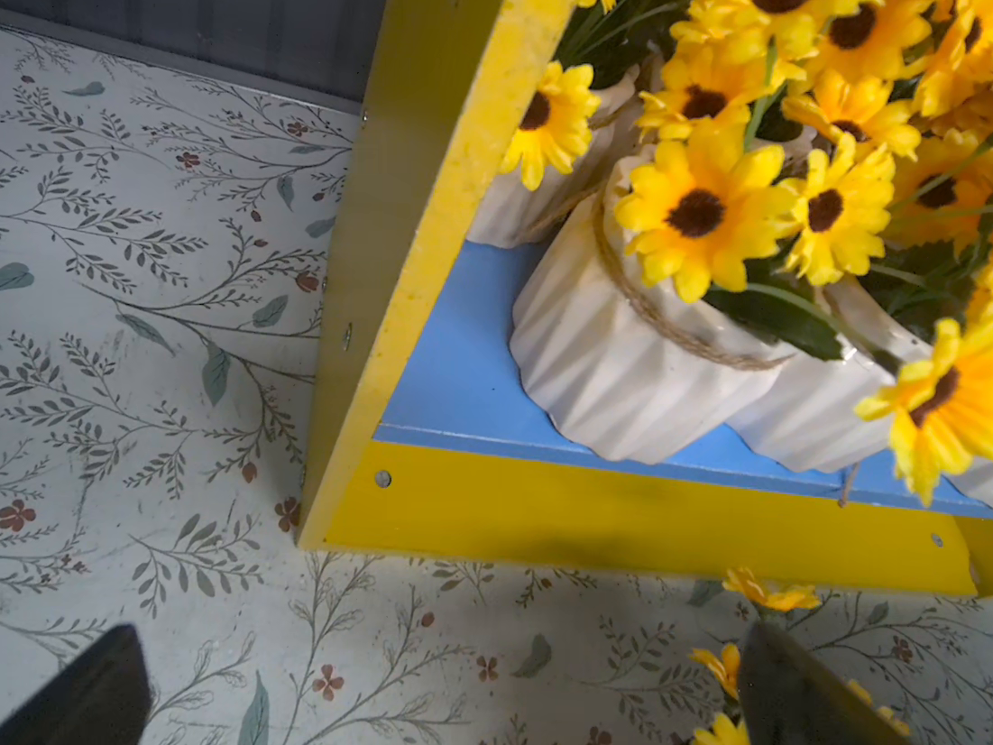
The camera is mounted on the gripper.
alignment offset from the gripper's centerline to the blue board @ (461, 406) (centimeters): right: 0.8 and down: 4.6
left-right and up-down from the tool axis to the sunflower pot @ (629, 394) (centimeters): right: 6.5 and down: 2.9
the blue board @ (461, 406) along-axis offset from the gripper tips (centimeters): 12.7
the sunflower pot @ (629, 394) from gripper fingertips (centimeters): 13.1
